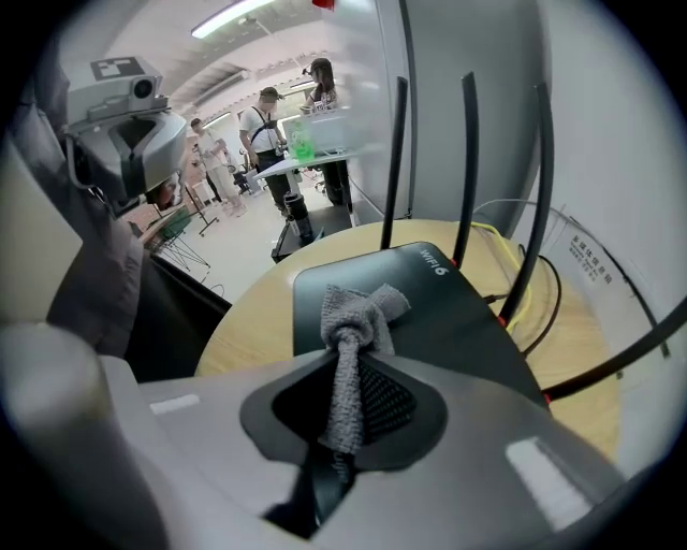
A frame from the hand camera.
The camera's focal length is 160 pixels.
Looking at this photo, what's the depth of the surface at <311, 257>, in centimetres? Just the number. 27
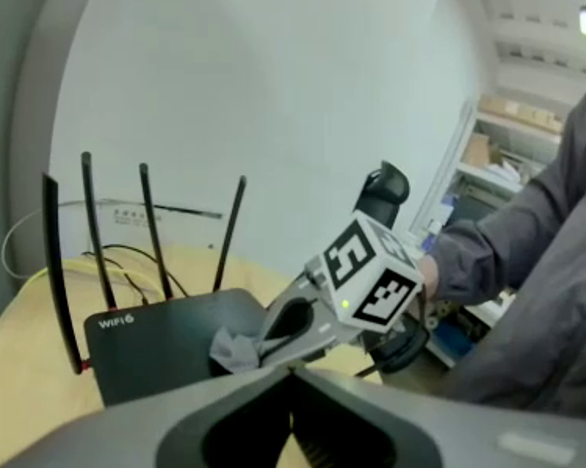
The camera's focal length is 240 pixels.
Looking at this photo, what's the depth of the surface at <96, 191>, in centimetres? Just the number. 41
